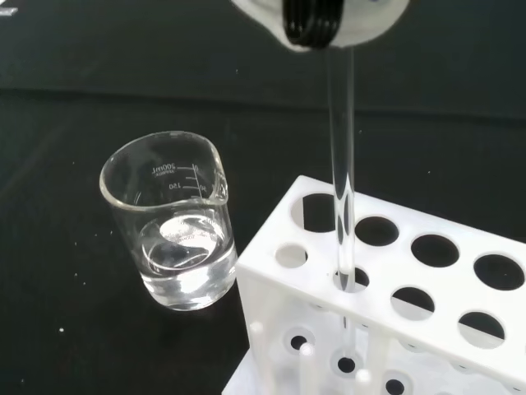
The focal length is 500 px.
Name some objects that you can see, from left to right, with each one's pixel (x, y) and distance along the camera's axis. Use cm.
1. glass beaker: [166, 192], 33.3 cm
2. white plastic test tube rack: [416, 327], 20.8 cm

